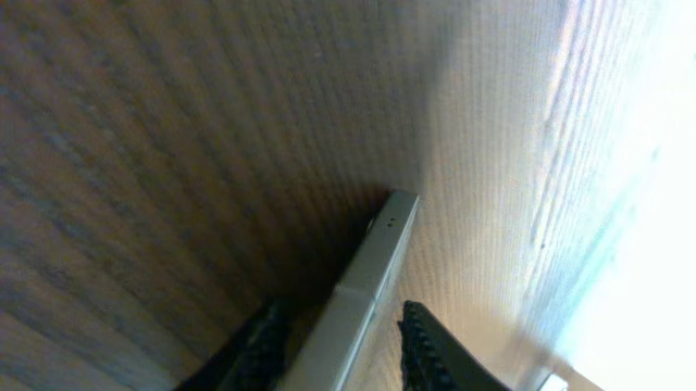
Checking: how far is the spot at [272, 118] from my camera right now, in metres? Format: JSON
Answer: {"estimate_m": 0.073}
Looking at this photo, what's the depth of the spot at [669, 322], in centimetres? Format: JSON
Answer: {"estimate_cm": 66.1}
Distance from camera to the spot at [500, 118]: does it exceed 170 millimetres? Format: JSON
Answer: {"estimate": false}
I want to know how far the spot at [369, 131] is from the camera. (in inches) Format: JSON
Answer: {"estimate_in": 3.6}
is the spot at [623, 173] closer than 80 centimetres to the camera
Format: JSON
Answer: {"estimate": true}
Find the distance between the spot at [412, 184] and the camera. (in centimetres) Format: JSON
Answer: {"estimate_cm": 11.5}
